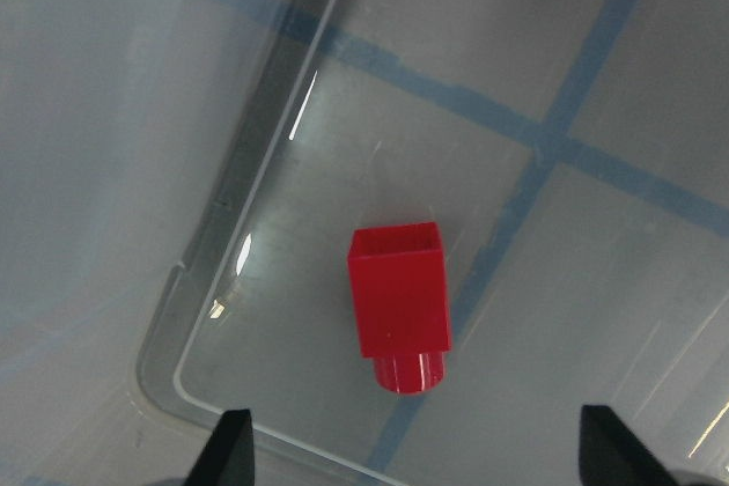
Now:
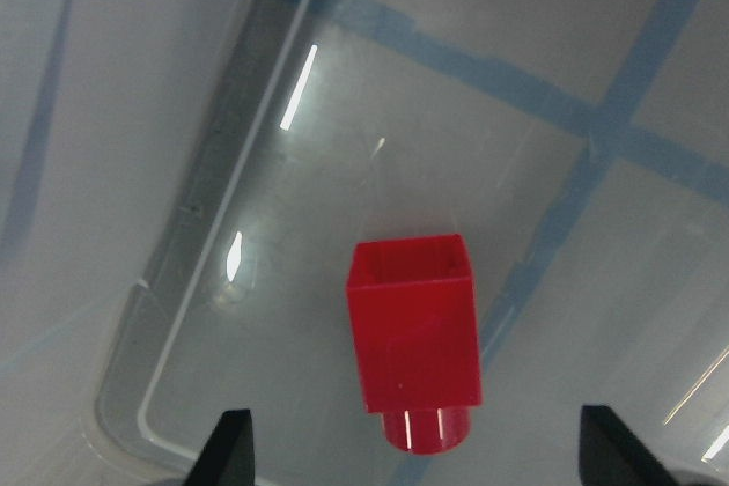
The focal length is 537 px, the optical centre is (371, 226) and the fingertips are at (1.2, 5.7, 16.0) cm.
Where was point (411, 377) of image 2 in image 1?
[397, 328]
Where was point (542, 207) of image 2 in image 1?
[500, 202]
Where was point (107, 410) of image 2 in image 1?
[146, 373]
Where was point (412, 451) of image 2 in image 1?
[399, 392]
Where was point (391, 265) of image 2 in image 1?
[382, 244]
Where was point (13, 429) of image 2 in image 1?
[70, 389]
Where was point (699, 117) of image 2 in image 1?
[617, 131]
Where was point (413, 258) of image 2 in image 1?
[399, 239]
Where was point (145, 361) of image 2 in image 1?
[181, 330]
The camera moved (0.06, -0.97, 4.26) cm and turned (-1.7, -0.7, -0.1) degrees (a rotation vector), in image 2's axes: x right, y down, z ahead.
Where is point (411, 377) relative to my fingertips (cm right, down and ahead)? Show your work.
In image 1: (397, 328)
Lens distortion: small
With the camera's turn undone = (397, 328) rotated by (1.7, 0.7, 0.1) degrees = (403, 312)
Shift in y = 312 − 377 = -65 px
Pixels from centre = 312 − 226 = 86 px
Depth = (focal length × move down − pixels from centre × move ahead) ÷ shift = (537 × (-0.97) − 86 × 4.26) ÷ (-65) = (-520.89 − 366.36) ÷ (-65) = -887.25 ÷ (-65) = 13.7 cm
Right of the camera = (x − centre x) × depth ÷ focal length = (411 − 371) × 13.7 ÷ 537 = 1.0 cm
Down from the camera = (y − centre y) × depth ÷ focal length = (377 − 226) × 13.7 ÷ 537 = 3.9 cm
From the fingertips = (right, down, depth) − fingertips = (1.0, 3.9, 13.7) − (1.2, 5.7, 16.0) = (-0.2, -1.8, -2.3) cm
Between the fingers? no
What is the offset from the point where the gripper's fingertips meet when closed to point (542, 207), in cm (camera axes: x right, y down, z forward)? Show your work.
In image 1: (500, 202)
Lens distortion: small
With the camera's turn undone = (500, 202) rotated by (1.7, 0.7, 0.1) degrees = (507, 186)
Shift in x = 507 − 542 = -35 px
Pixels from centre = 507 − 371 = 136 px
Depth = (focal length × move right − pixels from centre × move ahead) ÷ shift = (537 × 0.06 − 136 × 4.26) ÷ (-35) = (32.22 − 579.36) ÷ (-35) = -547.14 ÷ (-35) = 15.6 cm
Right of the camera = (x − centre x) × depth ÷ focal length = (542 − 371) × 15.6 ÷ 537 = 5.0 cm
Down from the camera = (y − centre y) × depth ÷ focal length = (207 − 226) × 15.6 ÷ 537 = -0.6 cm
From the fingertips = (right, down, depth) − fingertips = (5.0, -0.6, 15.6) − (1.2, 5.7, 16.0) = (3.8, -6.3, -0.4) cm
Between the fingers? no
